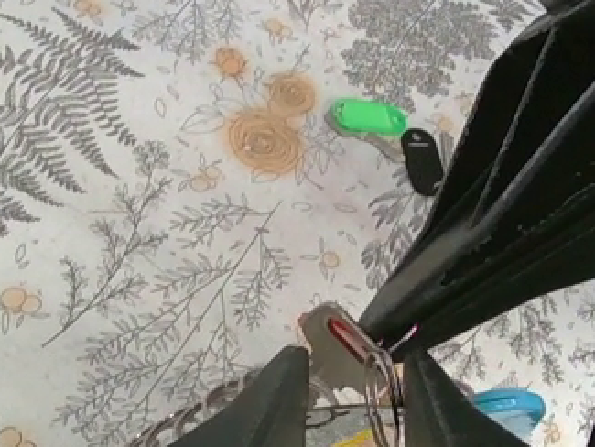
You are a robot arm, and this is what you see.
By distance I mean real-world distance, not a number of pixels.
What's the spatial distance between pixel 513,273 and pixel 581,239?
0.016 metres

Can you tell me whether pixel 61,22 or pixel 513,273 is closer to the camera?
pixel 513,273

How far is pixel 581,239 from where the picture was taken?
0.128 metres

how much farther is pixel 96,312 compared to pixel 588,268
0.187 metres

